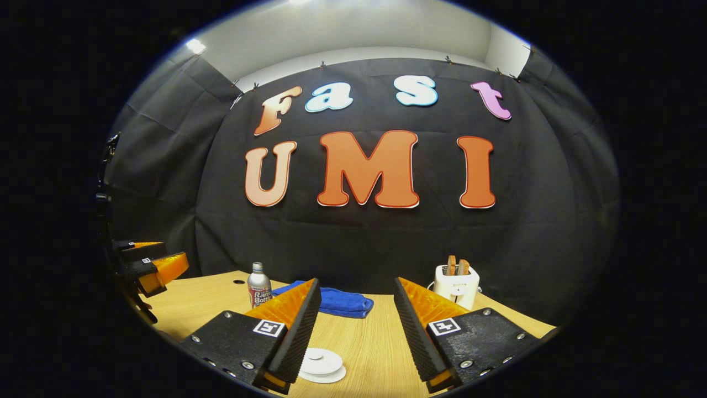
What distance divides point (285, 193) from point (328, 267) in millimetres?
358

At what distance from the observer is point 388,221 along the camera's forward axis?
1.896ft

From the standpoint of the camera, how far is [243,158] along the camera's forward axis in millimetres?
714

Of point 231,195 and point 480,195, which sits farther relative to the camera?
point 231,195

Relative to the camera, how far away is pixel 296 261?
0.628 meters

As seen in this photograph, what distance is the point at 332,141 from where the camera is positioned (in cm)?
63.5

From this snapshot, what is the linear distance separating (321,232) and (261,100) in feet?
3.066

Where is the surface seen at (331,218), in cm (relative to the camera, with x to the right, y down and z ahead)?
(-8.2, 6.2, 61.6)

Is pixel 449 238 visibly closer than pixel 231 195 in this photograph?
Yes

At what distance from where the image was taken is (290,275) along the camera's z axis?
630mm

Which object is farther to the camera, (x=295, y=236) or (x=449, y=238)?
(x=295, y=236)

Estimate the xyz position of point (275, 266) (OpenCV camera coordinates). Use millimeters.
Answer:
(-332, 303, 641)

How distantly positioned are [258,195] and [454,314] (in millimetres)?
767

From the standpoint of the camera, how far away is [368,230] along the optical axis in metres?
0.591

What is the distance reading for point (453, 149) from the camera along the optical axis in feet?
1.740

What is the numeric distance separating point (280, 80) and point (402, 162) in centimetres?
97.1

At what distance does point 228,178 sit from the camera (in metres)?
0.722

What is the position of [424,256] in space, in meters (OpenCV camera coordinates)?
(0.236, 0.207, 0.546)

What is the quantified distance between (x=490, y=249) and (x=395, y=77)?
918 mm

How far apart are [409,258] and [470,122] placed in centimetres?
62.7

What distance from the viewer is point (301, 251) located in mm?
625
